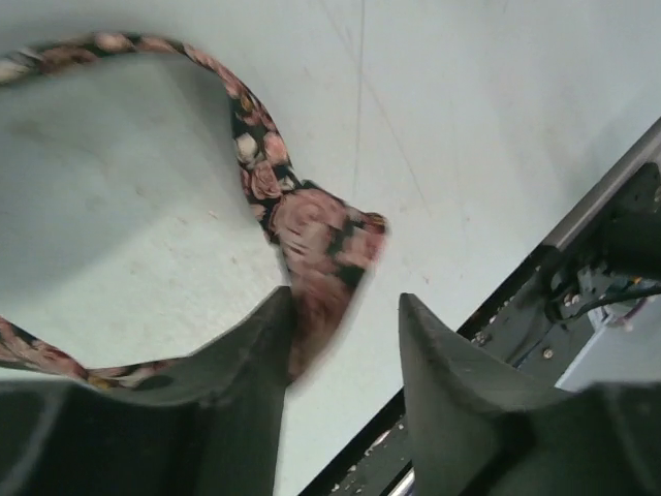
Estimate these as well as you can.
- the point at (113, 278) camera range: 0.231 metres
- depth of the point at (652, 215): 0.385 metres
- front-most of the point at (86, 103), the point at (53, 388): the point at (53, 388)
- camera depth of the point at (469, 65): 0.322 metres
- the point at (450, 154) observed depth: 0.325 metres
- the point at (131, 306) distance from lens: 0.238 metres
